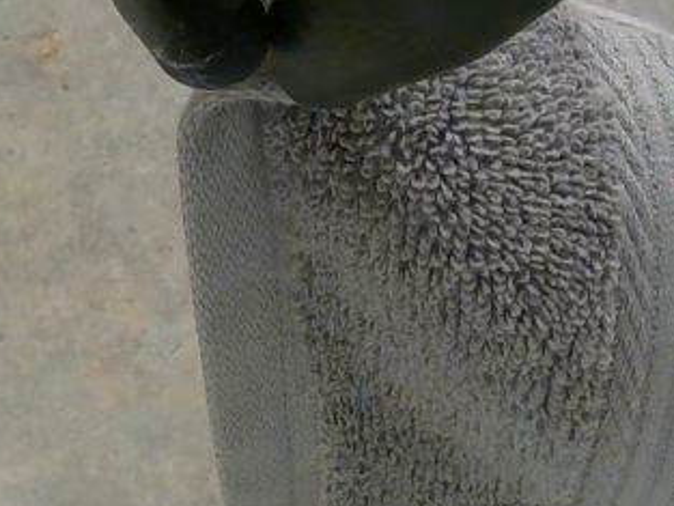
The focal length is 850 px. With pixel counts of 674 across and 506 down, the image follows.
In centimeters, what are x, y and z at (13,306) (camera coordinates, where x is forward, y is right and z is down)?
(62.2, -24.6, 4.2)

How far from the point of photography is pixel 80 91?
0.626m

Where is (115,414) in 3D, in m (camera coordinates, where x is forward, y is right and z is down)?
(0.655, -0.173, 0.126)

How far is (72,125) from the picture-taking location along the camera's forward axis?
0.626 metres

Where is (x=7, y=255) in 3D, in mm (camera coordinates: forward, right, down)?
(618, -250, 3)

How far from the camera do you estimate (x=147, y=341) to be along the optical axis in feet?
2.163

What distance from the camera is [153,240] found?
65.4 centimetres

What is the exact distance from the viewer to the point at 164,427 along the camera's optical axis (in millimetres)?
669

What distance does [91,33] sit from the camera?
24.62 inches

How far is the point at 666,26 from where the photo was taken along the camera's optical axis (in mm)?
795

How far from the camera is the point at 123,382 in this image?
0.655 m

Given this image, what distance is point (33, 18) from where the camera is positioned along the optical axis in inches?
24.00
